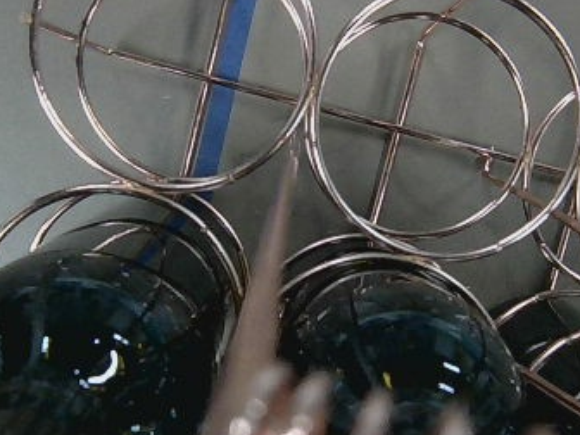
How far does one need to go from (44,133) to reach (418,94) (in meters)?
0.167

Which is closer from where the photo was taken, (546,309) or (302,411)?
(302,411)

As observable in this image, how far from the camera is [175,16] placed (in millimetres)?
356

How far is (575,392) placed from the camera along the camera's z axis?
24.6 cm

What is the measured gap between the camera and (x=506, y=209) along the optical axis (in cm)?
36.2

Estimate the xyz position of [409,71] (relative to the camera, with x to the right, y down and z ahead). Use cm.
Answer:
(5.4, -6.5, 35.8)

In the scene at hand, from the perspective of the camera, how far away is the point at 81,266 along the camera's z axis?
20.7 centimetres

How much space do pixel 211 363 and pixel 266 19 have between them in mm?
187

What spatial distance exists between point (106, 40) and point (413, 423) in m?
0.245

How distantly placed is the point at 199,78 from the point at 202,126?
2.1 cm

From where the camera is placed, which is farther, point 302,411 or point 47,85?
point 47,85

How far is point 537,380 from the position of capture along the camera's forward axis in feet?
0.778

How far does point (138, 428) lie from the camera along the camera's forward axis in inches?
7.51

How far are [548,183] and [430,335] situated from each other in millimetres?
188

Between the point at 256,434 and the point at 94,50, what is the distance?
28.4 centimetres

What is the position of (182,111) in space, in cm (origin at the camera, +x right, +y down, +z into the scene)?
(-4.8, -4.7, 36.0)

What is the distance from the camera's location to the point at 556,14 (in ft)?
1.170

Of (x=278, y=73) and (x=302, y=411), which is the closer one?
(x=302, y=411)

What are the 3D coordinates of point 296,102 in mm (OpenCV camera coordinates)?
(3, -51, 356)

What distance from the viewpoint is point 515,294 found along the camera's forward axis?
1.196ft

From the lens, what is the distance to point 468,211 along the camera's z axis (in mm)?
364
